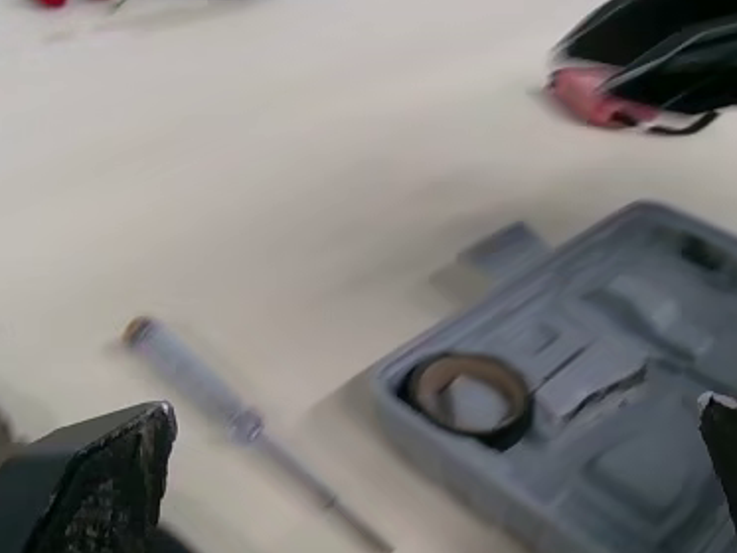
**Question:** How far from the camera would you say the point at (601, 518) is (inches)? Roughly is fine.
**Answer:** about 9 in

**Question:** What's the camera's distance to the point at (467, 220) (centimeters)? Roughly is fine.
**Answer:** about 38 cm

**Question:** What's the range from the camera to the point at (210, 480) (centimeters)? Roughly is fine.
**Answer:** about 24 cm

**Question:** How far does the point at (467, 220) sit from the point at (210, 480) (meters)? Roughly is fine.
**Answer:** about 0.19 m

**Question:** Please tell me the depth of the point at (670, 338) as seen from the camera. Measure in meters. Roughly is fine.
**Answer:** about 0.30 m

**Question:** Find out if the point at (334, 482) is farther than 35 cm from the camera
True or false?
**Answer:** false

